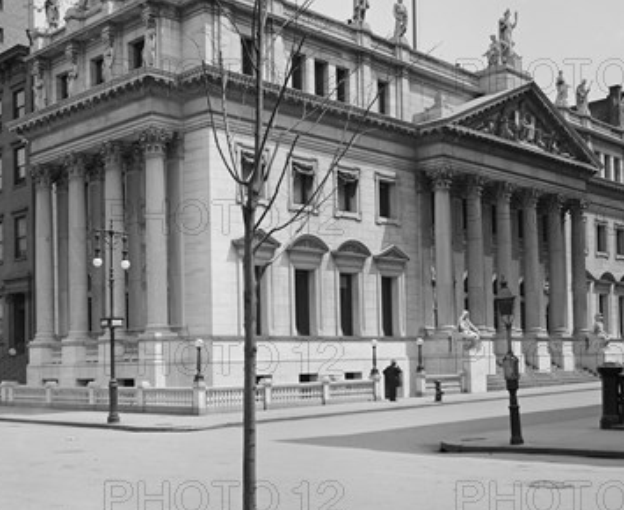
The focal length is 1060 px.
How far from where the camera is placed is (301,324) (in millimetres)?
44581

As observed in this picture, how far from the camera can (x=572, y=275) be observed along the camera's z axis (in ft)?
202

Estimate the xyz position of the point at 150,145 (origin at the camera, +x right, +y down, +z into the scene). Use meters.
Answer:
(-6.13, -4.16, 39.91)

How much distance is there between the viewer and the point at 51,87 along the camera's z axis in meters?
46.7

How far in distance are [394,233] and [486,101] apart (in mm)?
8182

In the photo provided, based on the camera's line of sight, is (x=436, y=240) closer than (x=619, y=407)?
No

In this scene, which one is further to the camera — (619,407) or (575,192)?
(575,192)

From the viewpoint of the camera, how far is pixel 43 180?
1811 inches

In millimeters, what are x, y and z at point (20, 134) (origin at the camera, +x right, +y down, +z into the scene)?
(-13194, -5436, 47370)

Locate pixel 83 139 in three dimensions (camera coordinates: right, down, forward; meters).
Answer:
(-9.40, -4.73, 43.21)

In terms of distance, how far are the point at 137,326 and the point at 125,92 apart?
30.0 feet

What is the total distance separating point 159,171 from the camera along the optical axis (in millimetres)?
40000

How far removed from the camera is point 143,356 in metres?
39.6

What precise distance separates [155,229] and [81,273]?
5323mm

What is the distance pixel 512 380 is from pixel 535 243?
35637 millimetres

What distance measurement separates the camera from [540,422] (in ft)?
88.9

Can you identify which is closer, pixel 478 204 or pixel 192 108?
pixel 192 108

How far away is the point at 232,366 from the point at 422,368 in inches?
420

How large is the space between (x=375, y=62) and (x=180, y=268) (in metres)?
14.4

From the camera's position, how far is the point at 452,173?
4997cm

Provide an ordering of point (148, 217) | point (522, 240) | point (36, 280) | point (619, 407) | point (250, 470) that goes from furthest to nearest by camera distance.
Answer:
point (522, 240) > point (36, 280) > point (148, 217) > point (619, 407) > point (250, 470)

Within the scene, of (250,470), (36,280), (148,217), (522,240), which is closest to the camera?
(250,470)

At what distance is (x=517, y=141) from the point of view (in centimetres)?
5448
